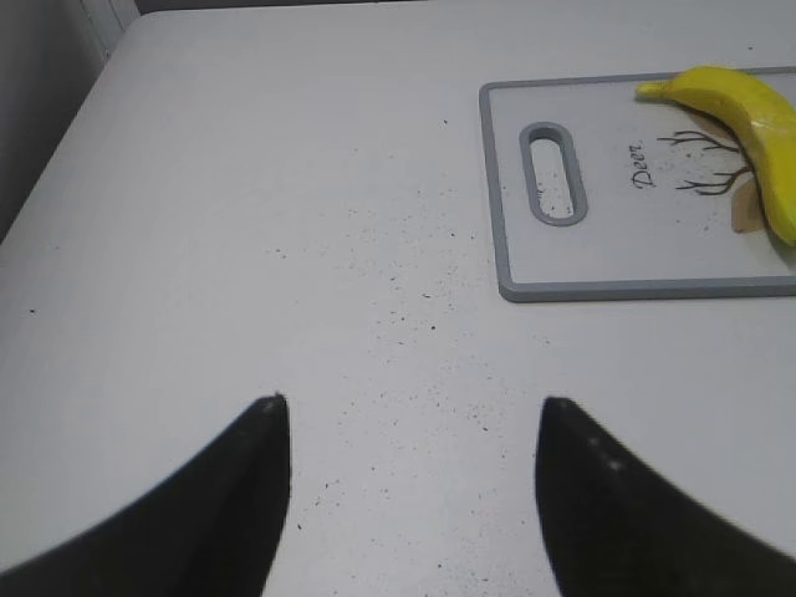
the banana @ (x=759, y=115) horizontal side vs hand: Right
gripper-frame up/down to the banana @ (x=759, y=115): Up: 2.9 cm
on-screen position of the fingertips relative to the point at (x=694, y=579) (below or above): Above
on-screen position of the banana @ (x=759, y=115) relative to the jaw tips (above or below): Above
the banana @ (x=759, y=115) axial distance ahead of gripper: 34.8 cm
